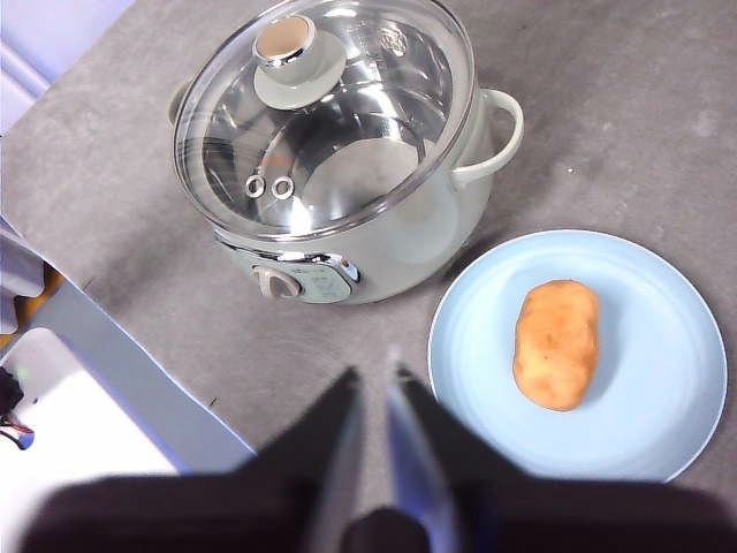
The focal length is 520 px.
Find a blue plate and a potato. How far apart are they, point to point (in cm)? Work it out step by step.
Blue plate: at (646, 417), depth ≈ 36.2 cm
Potato: at (556, 340), depth ≈ 34.9 cm
Gap across the image ≈ 8.6 cm
Depth gap = 36.2 - 34.9 = 1.3 cm
Straight-line distance = √(gap across the image² + depth gap²) = √(8.6² + 1.3²) = 8.7 cm
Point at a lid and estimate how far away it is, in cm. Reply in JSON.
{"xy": [364, 83], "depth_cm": 48.2}
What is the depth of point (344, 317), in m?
0.47
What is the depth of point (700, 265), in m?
0.40
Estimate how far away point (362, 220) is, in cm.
33.9
